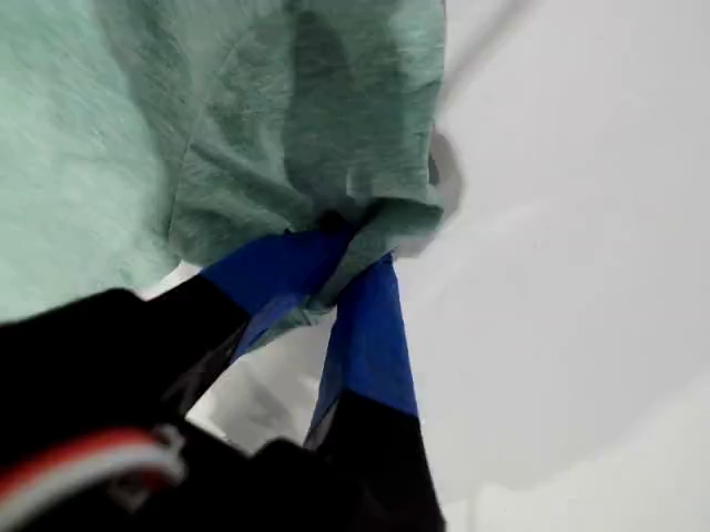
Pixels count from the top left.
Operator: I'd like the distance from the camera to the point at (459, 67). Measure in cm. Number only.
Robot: 15.5
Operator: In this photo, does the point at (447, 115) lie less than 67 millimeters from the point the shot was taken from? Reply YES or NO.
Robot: NO
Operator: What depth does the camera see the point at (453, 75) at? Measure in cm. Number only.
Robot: 15.6
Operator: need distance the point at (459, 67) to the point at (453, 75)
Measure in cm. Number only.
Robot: 0.3
